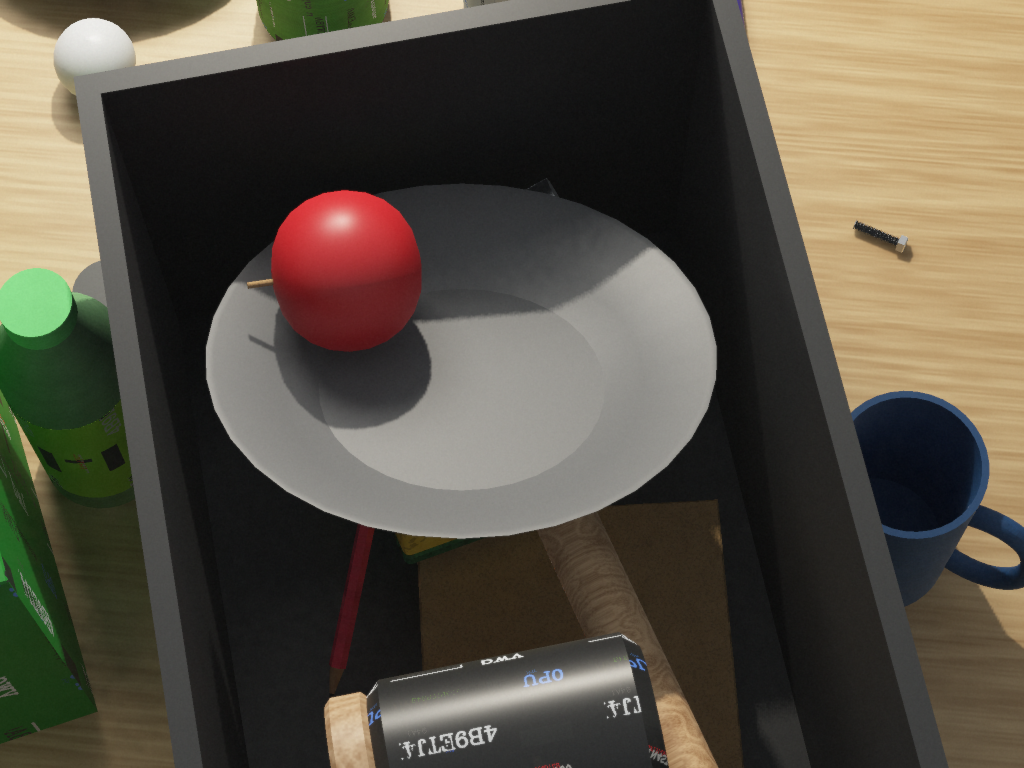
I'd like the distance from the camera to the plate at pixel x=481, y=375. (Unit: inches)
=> 36.0 inches
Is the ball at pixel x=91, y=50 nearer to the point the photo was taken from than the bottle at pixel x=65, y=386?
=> No
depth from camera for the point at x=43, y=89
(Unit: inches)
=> 44.9 inches
